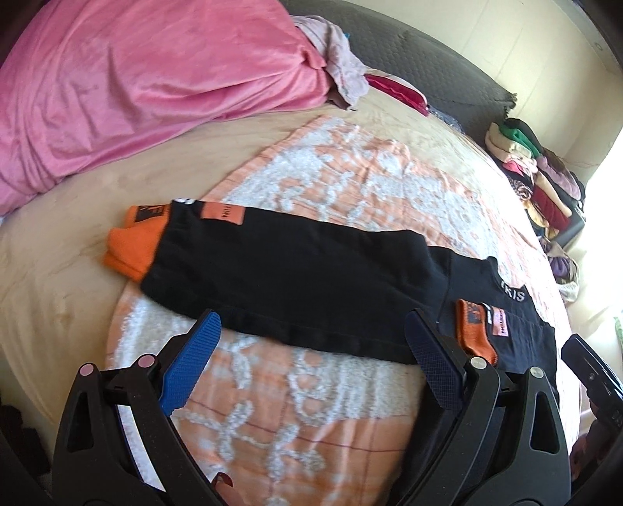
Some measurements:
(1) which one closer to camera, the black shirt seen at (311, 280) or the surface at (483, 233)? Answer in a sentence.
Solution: That's the black shirt seen at (311, 280).
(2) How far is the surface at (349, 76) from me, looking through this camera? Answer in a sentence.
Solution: It's 682 mm away.
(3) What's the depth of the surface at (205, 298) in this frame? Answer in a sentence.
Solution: I'd say 167 mm.
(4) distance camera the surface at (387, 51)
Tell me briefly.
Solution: Looks like 1313 mm.
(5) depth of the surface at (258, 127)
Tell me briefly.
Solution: About 393 mm from the camera.
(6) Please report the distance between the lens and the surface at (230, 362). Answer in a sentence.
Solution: Its depth is about 151 mm.
